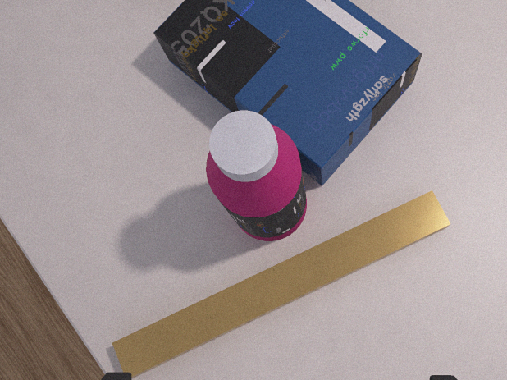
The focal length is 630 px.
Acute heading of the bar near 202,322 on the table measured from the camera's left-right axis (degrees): 24°
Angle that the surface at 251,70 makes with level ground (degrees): 0°
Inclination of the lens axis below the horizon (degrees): 74°
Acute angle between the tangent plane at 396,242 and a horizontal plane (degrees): 0°
